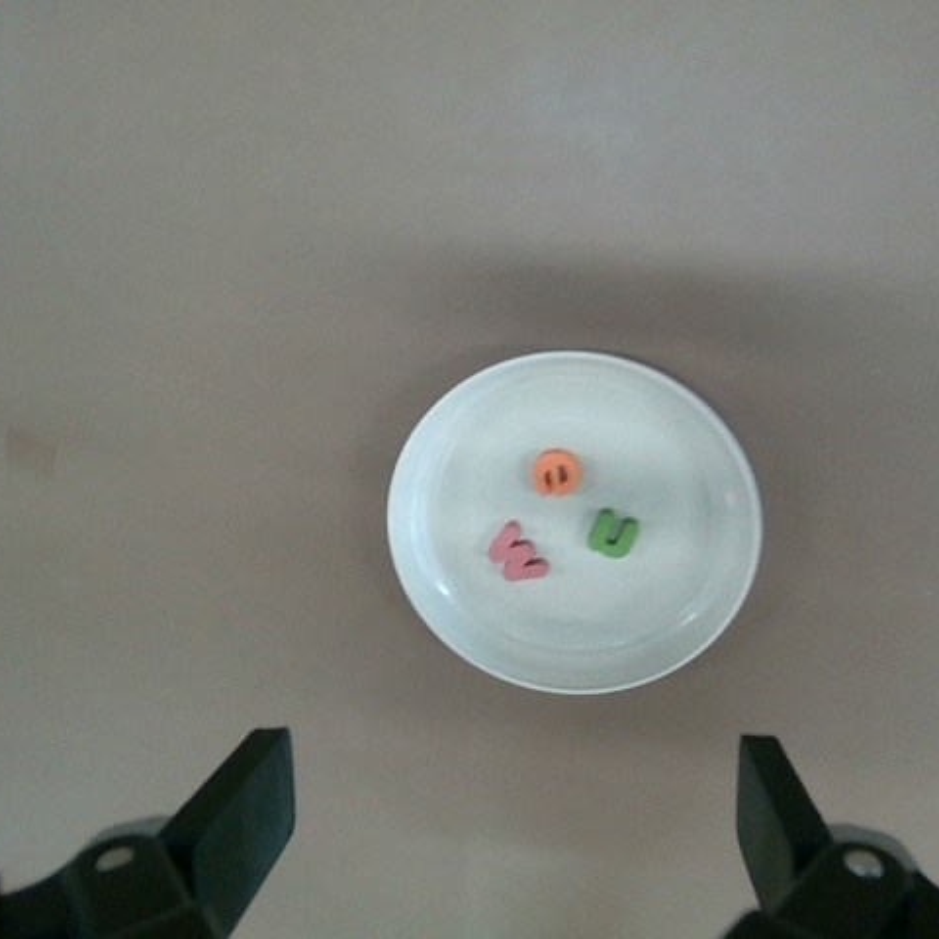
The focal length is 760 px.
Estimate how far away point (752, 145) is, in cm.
35.6
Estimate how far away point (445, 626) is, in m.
0.431
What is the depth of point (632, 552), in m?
0.426
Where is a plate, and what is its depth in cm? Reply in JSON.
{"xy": [603, 625], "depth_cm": 44.0}
